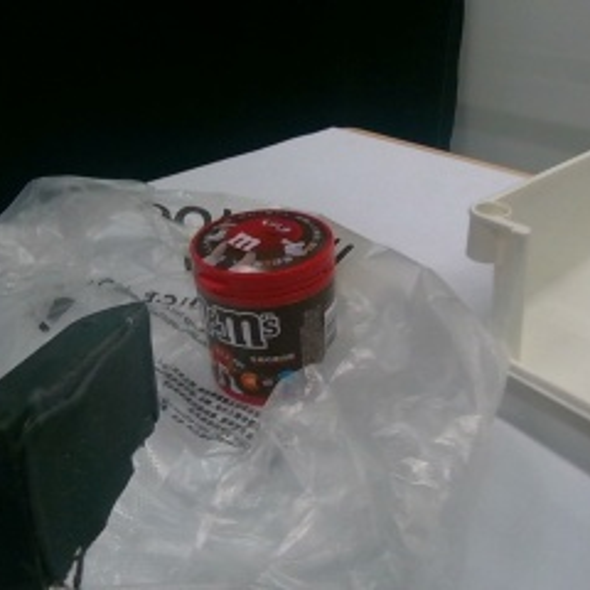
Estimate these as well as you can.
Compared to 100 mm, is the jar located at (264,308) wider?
no
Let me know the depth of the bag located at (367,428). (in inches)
7.2 in
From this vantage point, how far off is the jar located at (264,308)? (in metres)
0.224 m
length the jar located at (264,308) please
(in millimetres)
93 mm
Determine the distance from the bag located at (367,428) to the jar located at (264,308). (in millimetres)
71 mm
